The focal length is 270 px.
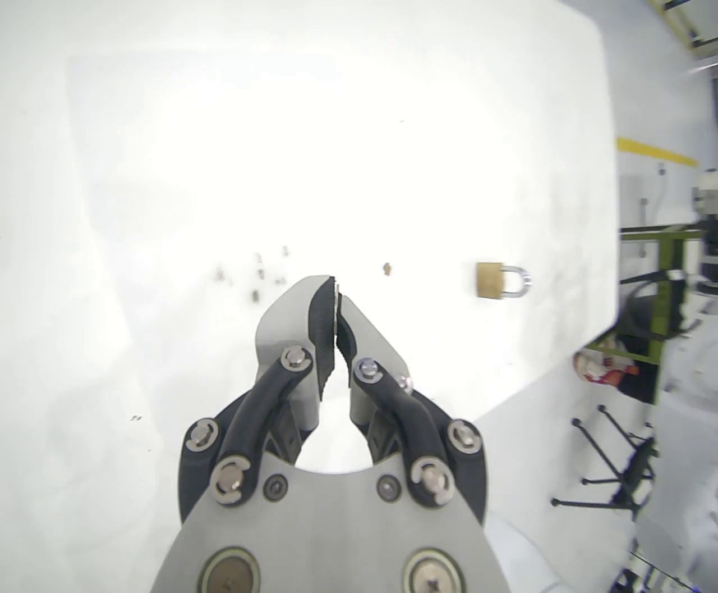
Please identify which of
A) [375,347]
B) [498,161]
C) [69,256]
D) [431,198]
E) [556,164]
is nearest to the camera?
[375,347]

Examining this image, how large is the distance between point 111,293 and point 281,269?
12.2 cm

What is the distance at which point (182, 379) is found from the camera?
20.7 centimetres

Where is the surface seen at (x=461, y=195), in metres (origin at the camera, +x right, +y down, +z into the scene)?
(0.145, -0.123, 0.315)

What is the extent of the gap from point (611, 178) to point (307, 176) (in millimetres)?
610

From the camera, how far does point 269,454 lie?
0.067m

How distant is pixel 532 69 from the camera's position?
1.132 ft

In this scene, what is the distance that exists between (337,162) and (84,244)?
20.5cm

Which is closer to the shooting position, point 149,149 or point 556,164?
point 149,149

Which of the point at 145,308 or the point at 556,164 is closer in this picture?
the point at 145,308

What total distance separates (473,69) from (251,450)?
42.9cm

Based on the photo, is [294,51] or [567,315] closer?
[294,51]

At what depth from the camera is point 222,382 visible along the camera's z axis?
22.0 cm

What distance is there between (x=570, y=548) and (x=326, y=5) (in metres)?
3.903

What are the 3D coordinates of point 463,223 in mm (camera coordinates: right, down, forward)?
(150, -91, 321)

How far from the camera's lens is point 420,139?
0.281 m

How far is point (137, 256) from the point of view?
0.185 m

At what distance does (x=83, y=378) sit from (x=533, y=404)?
2.035 metres

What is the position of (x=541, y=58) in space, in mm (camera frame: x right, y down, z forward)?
(290, -347, 350)

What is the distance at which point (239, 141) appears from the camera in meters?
0.205

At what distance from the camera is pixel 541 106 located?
14.20 inches

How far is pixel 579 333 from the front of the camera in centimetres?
47.8

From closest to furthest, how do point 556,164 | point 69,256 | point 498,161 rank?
point 69,256 → point 498,161 → point 556,164
